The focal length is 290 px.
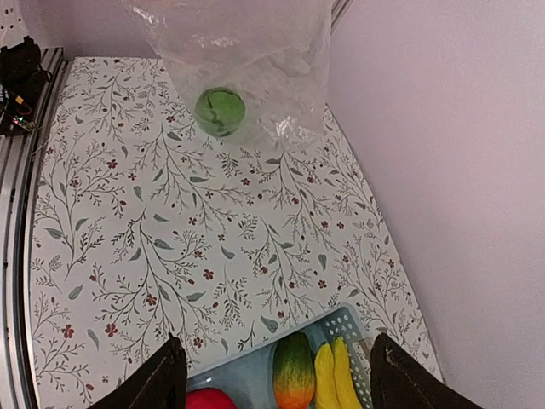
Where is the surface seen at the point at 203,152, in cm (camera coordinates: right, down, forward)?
(-13.7, -9.6, 54.5)

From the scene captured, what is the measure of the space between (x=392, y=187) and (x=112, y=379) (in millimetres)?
656

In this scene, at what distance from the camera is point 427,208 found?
22.10 inches

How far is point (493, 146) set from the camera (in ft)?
1.37

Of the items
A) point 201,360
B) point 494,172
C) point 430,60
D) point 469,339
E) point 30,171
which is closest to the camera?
point 201,360

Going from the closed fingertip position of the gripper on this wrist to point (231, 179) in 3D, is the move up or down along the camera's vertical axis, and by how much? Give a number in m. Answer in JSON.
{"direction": "up", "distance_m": 0.096}

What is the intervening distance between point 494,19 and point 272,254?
61.7cm

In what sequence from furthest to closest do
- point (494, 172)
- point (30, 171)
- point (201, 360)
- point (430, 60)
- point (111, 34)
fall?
point (111, 34) → point (430, 60) → point (494, 172) → point (30, 171) → point (201, 360)

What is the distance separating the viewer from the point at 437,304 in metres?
0.53

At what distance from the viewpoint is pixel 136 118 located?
0.52 m

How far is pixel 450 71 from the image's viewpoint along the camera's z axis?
47.2 cm

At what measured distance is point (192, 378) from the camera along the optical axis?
331 mm

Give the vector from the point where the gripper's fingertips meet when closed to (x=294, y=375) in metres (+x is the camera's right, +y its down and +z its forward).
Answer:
(0.026, 0.178, 0.246)

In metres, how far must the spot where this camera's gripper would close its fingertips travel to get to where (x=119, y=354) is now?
0.33

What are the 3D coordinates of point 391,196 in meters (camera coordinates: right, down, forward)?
(0.277, -0.015, 0.646)

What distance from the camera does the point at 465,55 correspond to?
1.429 feet

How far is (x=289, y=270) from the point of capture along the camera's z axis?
0.48 meters

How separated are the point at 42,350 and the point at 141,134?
0.41 meters

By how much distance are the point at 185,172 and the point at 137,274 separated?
0.20 meters

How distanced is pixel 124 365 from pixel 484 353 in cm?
63.7

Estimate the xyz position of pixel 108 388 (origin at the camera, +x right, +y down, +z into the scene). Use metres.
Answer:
(-0.214, 0.241, 0.280)

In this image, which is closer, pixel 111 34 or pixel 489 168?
pixel 489 168

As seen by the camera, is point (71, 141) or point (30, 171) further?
point (71, 141)

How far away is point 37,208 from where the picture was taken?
0.35 meters

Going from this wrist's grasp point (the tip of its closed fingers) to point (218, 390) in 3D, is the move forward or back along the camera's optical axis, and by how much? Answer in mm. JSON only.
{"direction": "forward", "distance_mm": 201}

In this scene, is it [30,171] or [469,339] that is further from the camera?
[469,339]

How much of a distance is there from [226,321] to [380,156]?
51.4 centimetres
